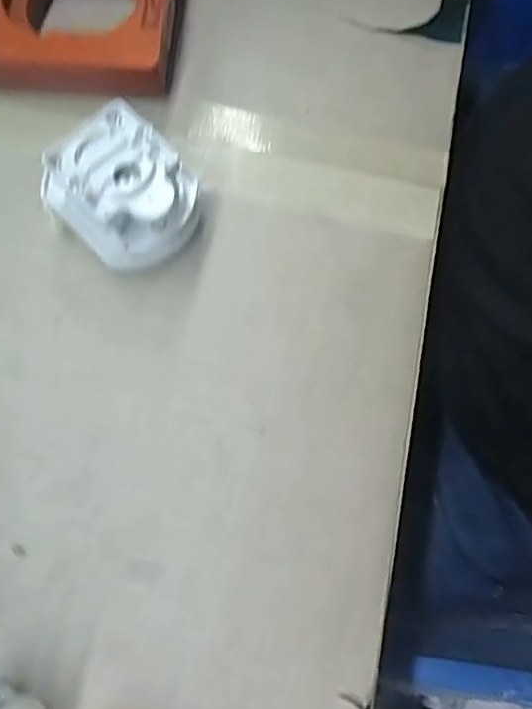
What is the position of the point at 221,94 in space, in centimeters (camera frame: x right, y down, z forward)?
(-2.5, -14.3, 31.9)

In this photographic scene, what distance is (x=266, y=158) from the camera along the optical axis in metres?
0.30

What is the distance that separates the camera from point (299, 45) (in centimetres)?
32.9

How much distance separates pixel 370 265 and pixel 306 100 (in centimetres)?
10.4

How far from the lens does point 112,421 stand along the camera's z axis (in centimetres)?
27.1

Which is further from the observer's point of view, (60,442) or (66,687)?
(60,442)

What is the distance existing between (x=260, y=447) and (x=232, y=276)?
0.268 feet

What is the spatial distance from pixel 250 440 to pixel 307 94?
0.19 meters

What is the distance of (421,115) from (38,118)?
206 mm

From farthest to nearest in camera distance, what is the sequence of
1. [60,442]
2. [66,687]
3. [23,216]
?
[23,216]
[60,442]
[66,687]

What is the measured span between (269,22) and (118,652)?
327 millimetres

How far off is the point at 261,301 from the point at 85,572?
0.453 feet

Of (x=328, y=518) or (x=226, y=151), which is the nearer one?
(x=328, y=518)

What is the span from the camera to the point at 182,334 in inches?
11.01

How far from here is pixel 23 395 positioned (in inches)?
10.80

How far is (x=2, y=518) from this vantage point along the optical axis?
0.856ft

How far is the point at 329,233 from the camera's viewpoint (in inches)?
11.68

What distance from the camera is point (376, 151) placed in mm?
310

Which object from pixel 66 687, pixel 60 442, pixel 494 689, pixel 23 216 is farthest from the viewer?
pixel 494 689

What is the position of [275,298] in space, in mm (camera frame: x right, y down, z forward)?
(5, -27, 285)

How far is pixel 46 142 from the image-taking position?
309mm

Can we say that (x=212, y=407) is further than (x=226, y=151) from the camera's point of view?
No

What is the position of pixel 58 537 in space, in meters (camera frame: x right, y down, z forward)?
(-0.086, 0.076, 0.260)
